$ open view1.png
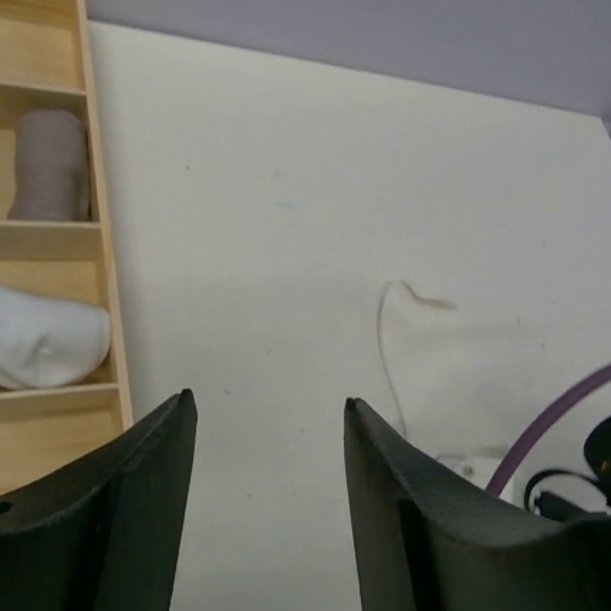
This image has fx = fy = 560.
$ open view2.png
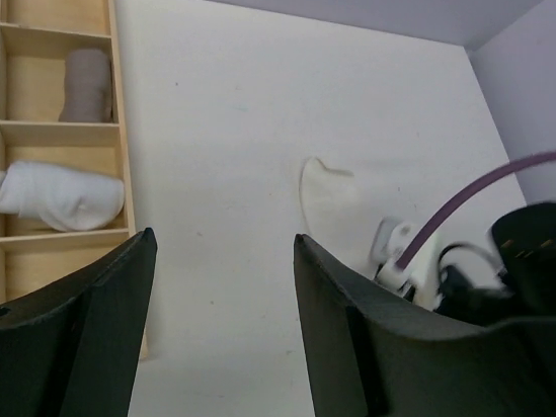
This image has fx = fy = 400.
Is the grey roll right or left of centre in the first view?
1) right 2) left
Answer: 2) left
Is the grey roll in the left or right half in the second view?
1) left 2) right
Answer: 1) left
